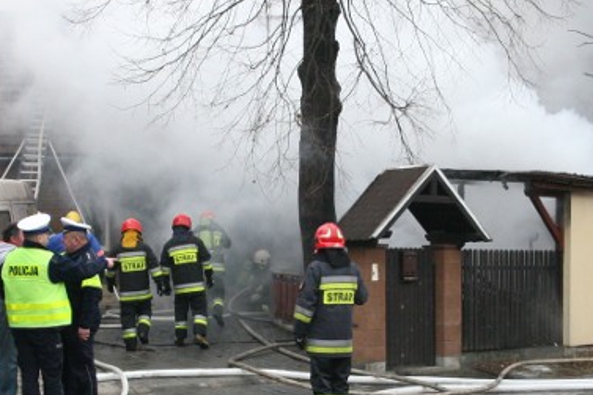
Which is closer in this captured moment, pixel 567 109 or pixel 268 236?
pixel 268 236

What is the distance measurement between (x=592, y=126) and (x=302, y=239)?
9390 millimetres

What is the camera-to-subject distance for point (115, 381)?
10355 mm

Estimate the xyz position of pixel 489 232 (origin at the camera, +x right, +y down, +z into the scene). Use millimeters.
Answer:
(3177, 573, 16958)

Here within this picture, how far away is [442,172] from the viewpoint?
1379 centimetres

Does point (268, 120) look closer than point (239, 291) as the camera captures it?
Yes

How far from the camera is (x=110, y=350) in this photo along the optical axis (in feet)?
40.7

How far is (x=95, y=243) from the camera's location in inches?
372

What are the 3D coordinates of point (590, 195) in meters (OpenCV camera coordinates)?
(4.22, -0.02, 14.85)

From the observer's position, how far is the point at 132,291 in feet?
39.4

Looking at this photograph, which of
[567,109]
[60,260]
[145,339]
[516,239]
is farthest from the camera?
[567,109]

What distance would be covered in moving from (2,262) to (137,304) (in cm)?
398

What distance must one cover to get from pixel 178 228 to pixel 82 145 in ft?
17.5

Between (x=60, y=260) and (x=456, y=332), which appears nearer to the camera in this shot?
(x=60, y=260)

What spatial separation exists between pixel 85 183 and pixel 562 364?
8.22 meters

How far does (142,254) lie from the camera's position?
1188 cm

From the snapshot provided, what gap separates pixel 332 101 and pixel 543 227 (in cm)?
501

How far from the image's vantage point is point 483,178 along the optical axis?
14.9 m

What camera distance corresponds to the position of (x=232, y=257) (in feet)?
58.1

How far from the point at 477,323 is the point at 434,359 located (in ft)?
3.36

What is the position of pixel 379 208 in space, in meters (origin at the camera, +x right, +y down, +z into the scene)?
(1.01, 0.14, 12.49)

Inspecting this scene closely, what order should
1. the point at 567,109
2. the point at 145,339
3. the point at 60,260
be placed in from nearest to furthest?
the point at 60,260 < the point at 145,339 < the point at 567,109

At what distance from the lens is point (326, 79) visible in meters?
13.8
